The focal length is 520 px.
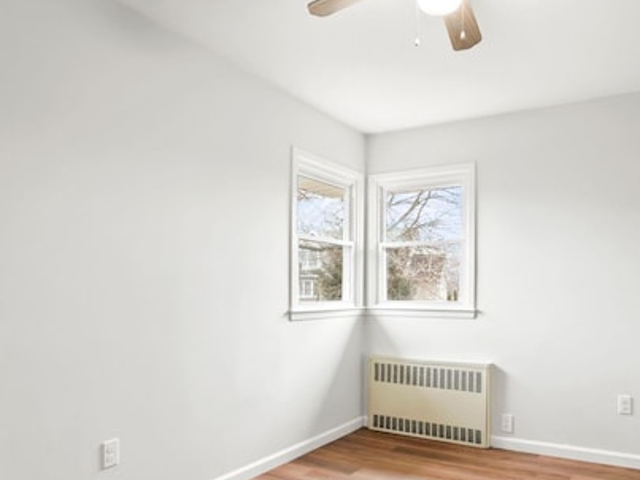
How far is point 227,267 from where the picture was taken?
10.3 ft

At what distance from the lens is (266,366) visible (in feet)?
11.0

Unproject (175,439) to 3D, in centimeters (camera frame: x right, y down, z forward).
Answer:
(-74, 104, 277)

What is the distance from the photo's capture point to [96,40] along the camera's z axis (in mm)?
2542

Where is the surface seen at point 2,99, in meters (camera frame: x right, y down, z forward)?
(-1.19, -0.53, 2.22)

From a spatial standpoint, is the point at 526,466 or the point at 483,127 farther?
the point at 483,127

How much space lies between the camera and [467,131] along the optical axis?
394 centimetres

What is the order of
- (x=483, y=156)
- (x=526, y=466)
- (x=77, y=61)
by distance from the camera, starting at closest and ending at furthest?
(x=77, y=61) < (x=526, y=466) < (x=483, y=156)

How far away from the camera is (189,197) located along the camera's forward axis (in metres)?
2.93

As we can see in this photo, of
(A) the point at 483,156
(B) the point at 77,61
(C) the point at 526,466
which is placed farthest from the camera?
(A) the point at 483,156

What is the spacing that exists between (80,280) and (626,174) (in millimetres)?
3225

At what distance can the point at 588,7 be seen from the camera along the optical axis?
7.65ft

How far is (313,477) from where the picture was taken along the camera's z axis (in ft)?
10.3

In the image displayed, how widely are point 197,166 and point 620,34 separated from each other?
2.33 meters

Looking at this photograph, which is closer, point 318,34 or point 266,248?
point 318,34

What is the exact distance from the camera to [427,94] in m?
3.49

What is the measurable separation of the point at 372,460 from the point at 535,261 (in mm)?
1792

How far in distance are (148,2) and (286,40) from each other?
0.67 m

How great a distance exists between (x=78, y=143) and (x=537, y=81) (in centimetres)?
258

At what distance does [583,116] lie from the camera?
343cm

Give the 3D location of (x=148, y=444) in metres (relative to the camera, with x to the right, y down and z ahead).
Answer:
(-0.83, 1.01, 2.65)

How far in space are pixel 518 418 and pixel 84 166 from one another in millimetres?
3094

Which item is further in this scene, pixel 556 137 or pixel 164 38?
pixel 556 137
